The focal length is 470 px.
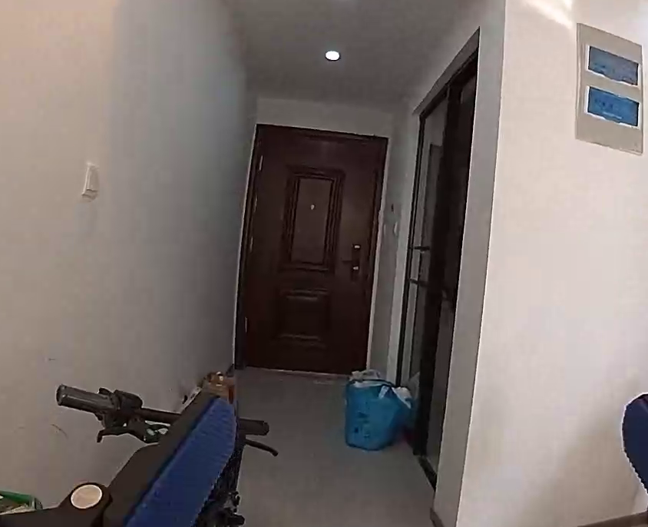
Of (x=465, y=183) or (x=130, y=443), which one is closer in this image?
(x=130, y=443)

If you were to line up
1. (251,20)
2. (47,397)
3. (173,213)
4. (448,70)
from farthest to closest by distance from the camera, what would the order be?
(251,20)
(448,70)
(173,213)
(47,397)

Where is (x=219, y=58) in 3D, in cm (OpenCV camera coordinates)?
(-63.5, -113.1, 244.7)

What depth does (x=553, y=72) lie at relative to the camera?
149.7cm

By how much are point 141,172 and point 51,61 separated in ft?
2.50

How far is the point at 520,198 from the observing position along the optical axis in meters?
1.51

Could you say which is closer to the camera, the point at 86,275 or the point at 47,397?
the point at 47,397

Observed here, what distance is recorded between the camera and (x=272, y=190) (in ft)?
13.75

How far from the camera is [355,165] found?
4186 millimetres

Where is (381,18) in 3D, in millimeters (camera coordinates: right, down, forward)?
(268, -1373, 2385)

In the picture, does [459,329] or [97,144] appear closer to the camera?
[97,144]

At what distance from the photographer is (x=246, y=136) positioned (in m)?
3.84

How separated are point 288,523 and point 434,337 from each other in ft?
4.30

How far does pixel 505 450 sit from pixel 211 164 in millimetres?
2205

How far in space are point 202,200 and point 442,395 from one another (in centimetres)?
171.4

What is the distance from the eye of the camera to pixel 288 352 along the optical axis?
422.1 cm

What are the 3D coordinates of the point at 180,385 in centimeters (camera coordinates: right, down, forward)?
(-80.1, 64.3, 242.6)

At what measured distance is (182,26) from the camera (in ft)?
5.70

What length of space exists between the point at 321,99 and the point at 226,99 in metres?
1.48

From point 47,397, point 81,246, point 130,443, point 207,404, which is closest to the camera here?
point 207,404

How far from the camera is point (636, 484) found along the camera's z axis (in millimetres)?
1549

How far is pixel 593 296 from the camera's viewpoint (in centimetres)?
152.2

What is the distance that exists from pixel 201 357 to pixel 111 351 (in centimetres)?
145.2
